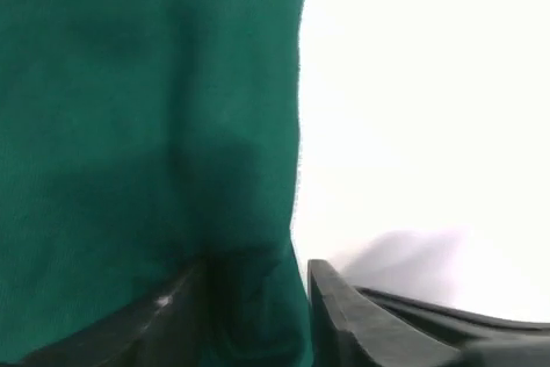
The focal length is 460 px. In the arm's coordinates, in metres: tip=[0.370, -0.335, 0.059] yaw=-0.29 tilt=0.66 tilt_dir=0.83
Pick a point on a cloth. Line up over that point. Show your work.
Cloth: pixel (99, 123)
Where the gripper would land: (227, 228)
Offset right in the image ≈ -0.043 m
Offset up in the image ≈ 0.047 m
Image right, in the arm's axes = (cos(yaw), sin(yaw)) = (cos(-0.29), sin(-0.29)) = (0.958, -0.286)
Image up, in the arm's axes = (-sin(yaw), cos(yaw)) = (0.286, 0.958)
Move = offset right · image right + offset up · image up = -0.043 · (0.958, -0.286) + 0.047 · (0.286, 0.958) = (-0.028, 0.057) m
Target = tip + move = (0.370, -0.335) + (-0.028, 0.057) = (0.342, -0.278) m
Distance to move = √((-0.028)² + 0.057²) = 0.064 m
Lined up already (within 0.02 m)? 0.064 ≥ 0.02, so no
